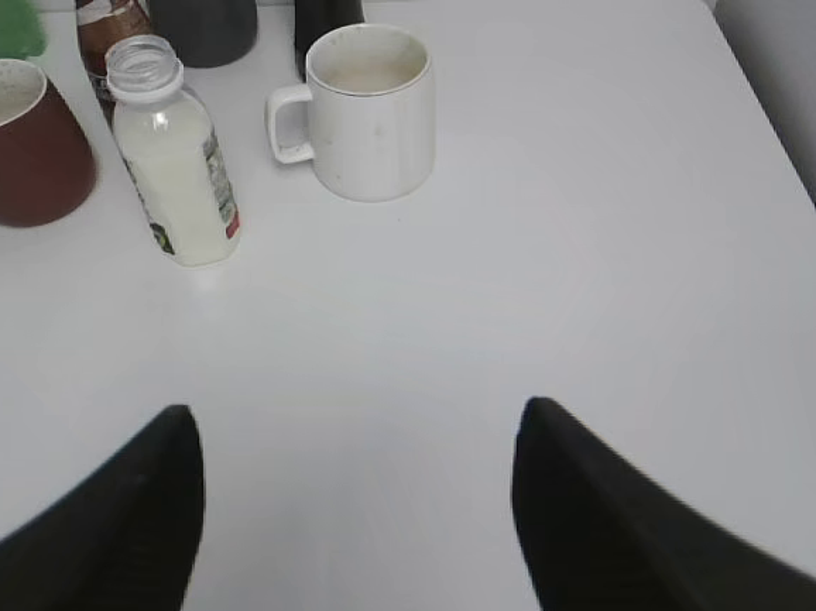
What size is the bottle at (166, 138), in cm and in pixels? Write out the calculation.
Real size ≈ 13.9 cm
Edge pixels: (127, 40), (215, 260)
Apparent size = √((215 − 127)² + (260 − 40)²) = 237 px
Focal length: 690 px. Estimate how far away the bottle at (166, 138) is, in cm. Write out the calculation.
Depth = focal length × real size / apparent size = 690 × 13.9 / 237 = 40.5 cm
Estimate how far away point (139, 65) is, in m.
0.359
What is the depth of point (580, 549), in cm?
9.3
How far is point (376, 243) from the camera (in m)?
0.455
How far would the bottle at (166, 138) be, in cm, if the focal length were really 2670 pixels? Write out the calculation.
Depth = focal length × real size / apparent size = 2670 × 13.9 / 237 = 156.6 cm
